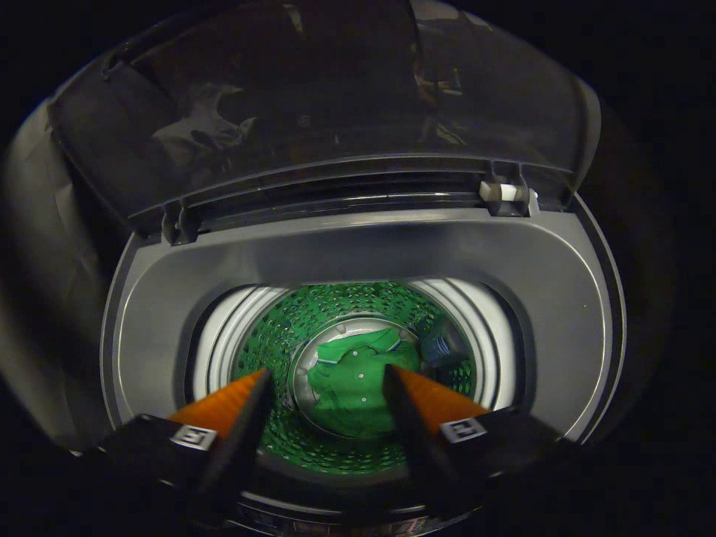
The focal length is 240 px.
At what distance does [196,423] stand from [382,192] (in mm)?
183

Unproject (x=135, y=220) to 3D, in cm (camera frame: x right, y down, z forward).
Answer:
(-20.6, -5.5, 14.7)

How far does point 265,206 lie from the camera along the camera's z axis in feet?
0.529

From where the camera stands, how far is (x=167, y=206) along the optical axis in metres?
0.142

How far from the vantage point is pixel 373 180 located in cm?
15.0

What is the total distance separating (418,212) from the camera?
0.141 meters

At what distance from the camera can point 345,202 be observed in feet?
0.507

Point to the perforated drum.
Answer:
[281,328]

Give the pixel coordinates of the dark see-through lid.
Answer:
(303,112)

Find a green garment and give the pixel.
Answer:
(356, 380)

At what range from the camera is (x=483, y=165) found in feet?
0.421

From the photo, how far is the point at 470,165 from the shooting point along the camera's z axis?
13.0cm

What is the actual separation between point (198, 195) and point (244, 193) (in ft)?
0.125

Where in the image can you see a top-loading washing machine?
[534, 276]

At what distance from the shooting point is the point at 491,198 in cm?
13.1

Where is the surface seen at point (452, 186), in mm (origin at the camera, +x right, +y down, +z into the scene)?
(68, -65, 150)

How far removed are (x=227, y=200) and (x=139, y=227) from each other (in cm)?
11.3

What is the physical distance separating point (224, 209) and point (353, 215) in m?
0.100
